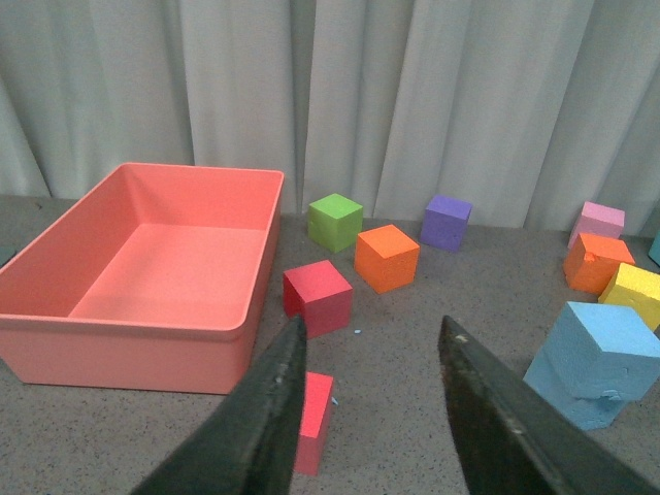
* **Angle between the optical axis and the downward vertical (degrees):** 57
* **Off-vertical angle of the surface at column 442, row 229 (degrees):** 2
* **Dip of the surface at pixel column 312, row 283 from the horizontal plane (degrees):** 1
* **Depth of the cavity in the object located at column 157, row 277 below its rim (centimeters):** 10.1
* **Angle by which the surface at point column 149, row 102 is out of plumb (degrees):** 2
